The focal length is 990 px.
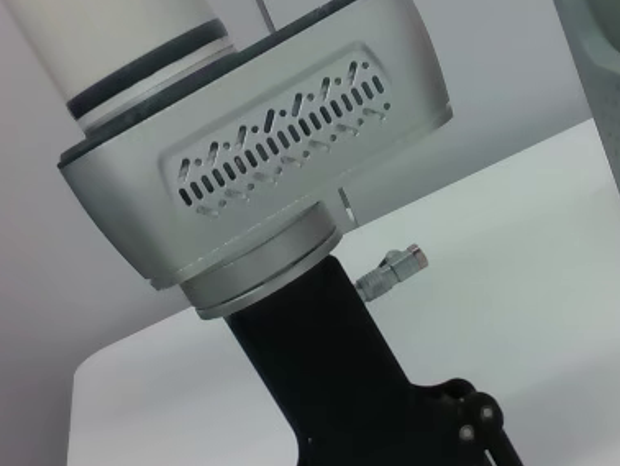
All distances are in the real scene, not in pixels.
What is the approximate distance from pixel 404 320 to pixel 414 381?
7.4 cm

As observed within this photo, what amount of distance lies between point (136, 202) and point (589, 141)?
20.69 inches

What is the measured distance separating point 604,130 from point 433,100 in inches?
6.42

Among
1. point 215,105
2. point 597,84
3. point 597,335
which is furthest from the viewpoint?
point 597,335

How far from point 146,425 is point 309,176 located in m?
0.361

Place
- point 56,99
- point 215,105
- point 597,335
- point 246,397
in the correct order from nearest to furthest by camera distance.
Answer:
point 215,105 < point 597,335 < point 246,397 < point 56,99

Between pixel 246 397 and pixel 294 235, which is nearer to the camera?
pixel 294 235

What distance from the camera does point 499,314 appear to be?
57.3 centimetres

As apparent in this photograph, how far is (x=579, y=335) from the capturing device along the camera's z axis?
20.41 inches

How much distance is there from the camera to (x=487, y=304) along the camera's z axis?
589 mm

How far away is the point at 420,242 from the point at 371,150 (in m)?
0.403

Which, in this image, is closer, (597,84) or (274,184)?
(274,184)

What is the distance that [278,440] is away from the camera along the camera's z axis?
21.68 inches

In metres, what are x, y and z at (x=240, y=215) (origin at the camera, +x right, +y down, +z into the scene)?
(-0.022, -0.005, 0.314)

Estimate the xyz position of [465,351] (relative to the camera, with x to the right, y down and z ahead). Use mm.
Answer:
(86, 66, 550)

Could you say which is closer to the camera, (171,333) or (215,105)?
(215,105)

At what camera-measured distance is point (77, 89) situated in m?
0.332

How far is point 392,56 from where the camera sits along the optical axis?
1.020 feet

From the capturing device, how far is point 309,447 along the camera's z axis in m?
0.343

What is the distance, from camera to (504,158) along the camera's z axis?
0.828 metres

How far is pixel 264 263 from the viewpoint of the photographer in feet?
1.064

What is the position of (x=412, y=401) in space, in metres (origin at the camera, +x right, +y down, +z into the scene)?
(0.036, 0.059, 0.344)

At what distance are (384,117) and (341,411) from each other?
101 mm
